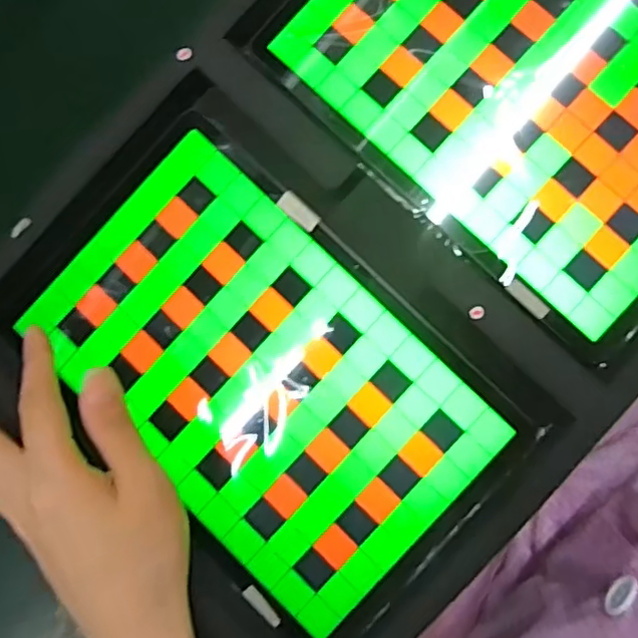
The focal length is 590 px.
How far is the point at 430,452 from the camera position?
31.2 centimetres

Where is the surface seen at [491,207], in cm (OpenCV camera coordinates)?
(9.0, -5.9, 29.2)

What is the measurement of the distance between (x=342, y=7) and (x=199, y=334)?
0.19 m

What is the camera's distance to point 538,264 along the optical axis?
29.0 centimetres

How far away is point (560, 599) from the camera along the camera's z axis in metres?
0.31

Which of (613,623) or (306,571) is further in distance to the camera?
(306,571)

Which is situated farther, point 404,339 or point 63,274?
point 63,274

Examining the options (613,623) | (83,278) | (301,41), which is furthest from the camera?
(83,278)

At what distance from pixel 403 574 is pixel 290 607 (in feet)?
0.20

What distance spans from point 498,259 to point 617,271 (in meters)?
0.06

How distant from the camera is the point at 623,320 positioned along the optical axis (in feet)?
0.93

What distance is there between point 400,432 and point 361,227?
0.11m

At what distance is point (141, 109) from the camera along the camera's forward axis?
0.32 meters

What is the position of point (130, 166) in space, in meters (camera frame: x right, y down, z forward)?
(-0.099, -0.086, 0.331)

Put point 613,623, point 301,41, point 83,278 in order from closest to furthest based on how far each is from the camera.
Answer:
point 613,623
point 301,41
point 83,278

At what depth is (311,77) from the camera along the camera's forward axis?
1.010 feet

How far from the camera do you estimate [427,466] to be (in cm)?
31.2

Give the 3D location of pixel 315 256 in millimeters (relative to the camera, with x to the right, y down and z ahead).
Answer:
(0, -35, 315)

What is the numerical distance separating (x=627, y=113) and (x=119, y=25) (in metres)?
0.27

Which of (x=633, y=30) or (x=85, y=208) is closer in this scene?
(x=633, y=30)

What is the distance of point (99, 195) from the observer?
1.098 ft

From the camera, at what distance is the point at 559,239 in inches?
11.29

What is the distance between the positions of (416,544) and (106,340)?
19.6 cm
